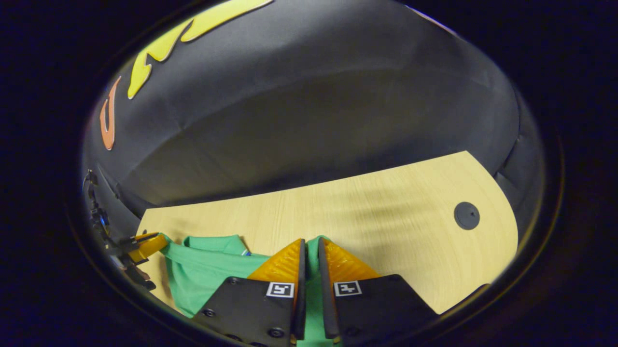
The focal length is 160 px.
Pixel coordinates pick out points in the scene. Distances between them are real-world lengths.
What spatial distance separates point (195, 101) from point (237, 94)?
66mm

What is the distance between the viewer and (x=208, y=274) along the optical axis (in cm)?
15.0

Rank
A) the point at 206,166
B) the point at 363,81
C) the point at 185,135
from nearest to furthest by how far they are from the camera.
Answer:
the point at 363,81, the point at 185,135, the point at 206,166

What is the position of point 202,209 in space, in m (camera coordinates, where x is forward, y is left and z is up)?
(0.283, 0.244, -0.083)

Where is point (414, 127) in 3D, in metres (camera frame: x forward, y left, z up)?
(0.198, -0.171, 0.094)

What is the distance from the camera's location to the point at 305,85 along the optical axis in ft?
0.49

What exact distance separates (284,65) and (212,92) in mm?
98

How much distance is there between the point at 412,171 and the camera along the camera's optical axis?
223 millimetres

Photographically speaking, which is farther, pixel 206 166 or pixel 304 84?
pixel 206 166

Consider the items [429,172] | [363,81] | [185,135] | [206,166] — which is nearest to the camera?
[363,81]

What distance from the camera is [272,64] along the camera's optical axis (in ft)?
0.41

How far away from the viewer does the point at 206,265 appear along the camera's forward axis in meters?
0.16

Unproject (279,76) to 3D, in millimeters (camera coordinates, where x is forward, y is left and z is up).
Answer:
(137, 35, 131)

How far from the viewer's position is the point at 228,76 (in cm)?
12.6

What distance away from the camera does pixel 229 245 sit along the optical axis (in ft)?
0.64

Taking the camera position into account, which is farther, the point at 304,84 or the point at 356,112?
the point at 356,112

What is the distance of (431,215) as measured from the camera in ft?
0.52

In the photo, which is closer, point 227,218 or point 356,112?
point 356,112

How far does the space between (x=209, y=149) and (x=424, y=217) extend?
336 millimetres

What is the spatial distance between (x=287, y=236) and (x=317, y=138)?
0.533 ft

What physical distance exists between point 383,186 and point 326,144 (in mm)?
113

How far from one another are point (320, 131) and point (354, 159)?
85mm

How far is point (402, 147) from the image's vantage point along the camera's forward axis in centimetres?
23.1
